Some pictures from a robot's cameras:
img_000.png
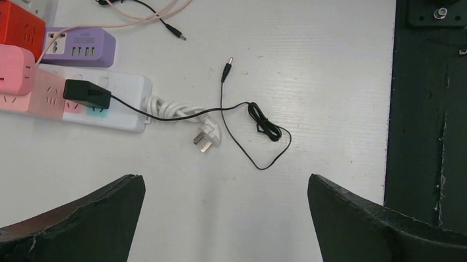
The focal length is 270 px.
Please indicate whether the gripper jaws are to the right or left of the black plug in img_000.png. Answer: right
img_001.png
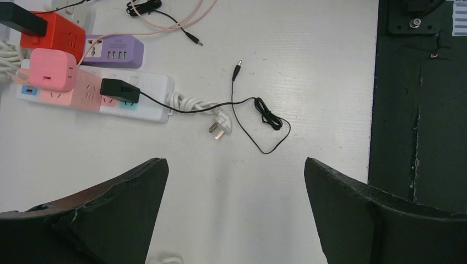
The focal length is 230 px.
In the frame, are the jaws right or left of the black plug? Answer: right
